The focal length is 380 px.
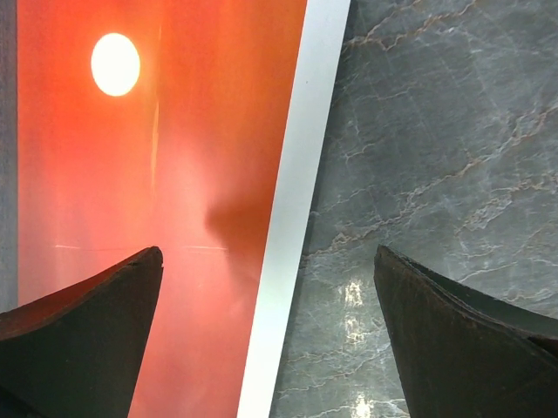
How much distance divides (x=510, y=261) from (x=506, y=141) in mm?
53

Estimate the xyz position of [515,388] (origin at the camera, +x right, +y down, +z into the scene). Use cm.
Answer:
(4.0, 3.1, 6.5)

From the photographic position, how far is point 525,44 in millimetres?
148

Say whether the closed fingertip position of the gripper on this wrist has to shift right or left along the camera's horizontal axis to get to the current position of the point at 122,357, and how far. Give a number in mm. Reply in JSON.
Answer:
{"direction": "left", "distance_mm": 41}

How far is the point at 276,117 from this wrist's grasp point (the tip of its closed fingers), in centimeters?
6.0

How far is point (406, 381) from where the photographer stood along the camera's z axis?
0.378 ft

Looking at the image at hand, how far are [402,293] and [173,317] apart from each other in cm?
12.4

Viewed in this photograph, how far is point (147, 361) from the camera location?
0.663 feet

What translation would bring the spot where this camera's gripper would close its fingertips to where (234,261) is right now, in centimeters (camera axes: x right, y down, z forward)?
(-1.6, 0.8, 3.2)

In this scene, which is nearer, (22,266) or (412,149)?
(412,149)

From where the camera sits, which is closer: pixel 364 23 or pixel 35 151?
pixel 364 23

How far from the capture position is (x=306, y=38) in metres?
0.155

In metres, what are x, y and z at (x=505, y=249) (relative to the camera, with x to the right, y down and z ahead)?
(0.099, 0.018, 0.167)

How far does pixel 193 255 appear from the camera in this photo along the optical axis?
184mm

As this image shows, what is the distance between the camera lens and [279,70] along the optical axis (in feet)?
0.524

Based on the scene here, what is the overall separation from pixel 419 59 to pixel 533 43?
0.138 ft

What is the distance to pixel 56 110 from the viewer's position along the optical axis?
177 mm

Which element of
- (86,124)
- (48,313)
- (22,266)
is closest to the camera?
(48,313)

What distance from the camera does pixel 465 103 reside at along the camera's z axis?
0.156m

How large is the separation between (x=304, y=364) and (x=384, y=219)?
0.086 m

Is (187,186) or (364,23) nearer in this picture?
(364,23)

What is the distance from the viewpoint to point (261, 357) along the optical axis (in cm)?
19.1

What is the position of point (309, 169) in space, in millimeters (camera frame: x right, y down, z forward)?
(14, -17, 167)

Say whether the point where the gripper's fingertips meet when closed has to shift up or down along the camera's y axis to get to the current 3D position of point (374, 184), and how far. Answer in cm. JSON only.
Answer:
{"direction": "up", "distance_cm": 2.9}

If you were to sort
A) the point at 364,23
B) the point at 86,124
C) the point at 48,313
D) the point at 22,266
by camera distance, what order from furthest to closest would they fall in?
the point at 22,266
the point at 86,124
the point at 364,23
the point at 48,313

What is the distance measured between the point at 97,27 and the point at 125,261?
11.3 centimetres

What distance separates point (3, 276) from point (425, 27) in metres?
0.243
